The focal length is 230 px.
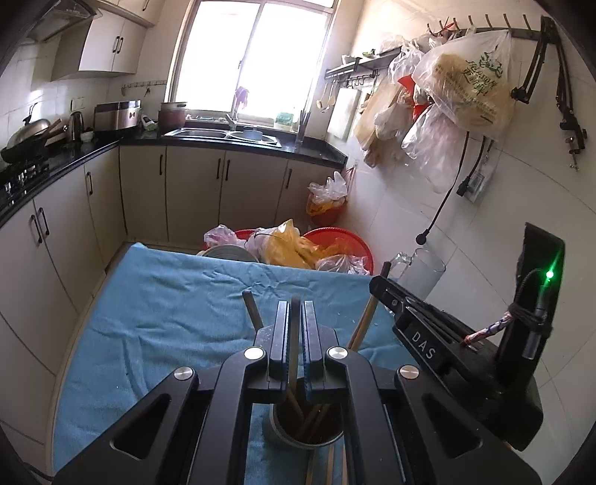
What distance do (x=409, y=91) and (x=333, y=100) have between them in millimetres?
1030

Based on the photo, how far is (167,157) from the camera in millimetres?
1122

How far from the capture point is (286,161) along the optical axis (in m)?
1.265

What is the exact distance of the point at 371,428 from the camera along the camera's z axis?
0.148 feet

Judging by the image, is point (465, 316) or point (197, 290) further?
point (465, 316)

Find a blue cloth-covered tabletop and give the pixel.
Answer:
(156, 317)

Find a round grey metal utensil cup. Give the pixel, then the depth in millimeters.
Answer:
(304, 432), 184 millimeters

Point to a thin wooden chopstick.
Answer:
[294, 351]

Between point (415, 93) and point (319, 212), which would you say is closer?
point (415, 93)

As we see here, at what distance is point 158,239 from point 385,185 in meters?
1.490

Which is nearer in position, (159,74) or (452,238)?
(452,238)

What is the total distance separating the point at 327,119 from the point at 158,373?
5.980 ft

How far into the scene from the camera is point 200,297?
38.7 cm

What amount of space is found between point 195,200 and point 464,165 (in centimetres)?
138.5

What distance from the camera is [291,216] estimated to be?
149.1cm

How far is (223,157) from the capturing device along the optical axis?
1193mm

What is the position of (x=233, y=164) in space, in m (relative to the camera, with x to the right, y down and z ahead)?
(-0.364, -0.485, 1.229)

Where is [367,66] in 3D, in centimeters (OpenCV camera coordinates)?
(38.1, -97.1, 89.9)

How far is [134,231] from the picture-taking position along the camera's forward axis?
136.8 centimetres

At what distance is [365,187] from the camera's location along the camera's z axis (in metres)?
1.055
